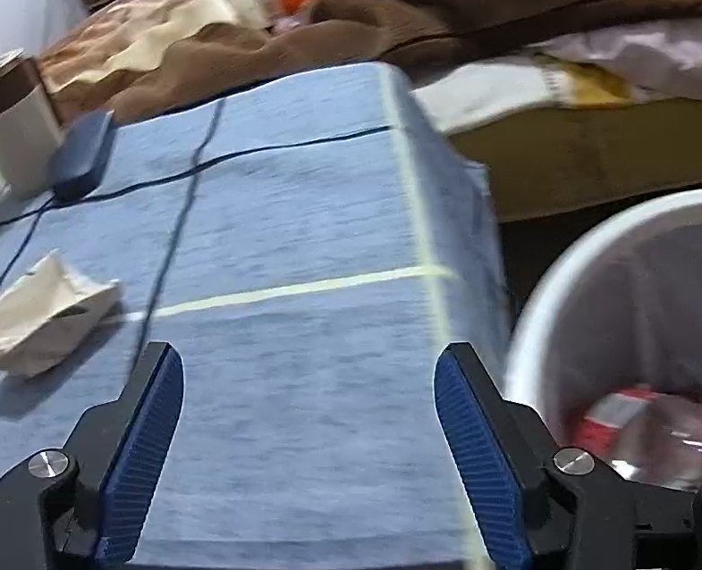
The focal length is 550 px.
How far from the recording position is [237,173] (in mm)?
395

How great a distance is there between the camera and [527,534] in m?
0.072

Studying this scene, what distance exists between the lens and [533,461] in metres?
0.082

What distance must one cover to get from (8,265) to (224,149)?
8.13 inches

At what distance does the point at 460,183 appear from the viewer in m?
0.528

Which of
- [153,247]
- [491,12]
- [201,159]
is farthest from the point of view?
[491,12]

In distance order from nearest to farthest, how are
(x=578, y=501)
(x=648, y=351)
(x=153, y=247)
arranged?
1. (x=578, y=501)
2. (x=648, y=351)
3. (x=153, y=247)

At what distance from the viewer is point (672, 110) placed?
57.9 centimetres

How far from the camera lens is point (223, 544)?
7.76 inches

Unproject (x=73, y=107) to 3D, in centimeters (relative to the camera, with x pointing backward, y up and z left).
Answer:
(-76.7, 27.6, 44.0)

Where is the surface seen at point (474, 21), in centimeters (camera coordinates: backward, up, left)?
(-65.7, 34.1, -17.0)

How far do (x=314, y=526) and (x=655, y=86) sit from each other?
626 millimetres

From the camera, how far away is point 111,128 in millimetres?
509

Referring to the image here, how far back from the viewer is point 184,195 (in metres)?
0.395

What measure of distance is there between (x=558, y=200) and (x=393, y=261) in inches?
18.31

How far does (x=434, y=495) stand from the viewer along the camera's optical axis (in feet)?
0.639

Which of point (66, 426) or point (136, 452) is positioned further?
point (66, 426)

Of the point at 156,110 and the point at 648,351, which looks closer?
the point at 648,351

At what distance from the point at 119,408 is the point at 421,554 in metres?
0.133

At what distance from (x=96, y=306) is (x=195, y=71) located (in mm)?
471

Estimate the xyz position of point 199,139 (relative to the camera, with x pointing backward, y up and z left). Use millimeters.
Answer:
(-459, 126, 132)

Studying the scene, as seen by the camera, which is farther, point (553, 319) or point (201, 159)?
point (201, 159)

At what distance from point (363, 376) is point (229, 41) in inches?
26.06
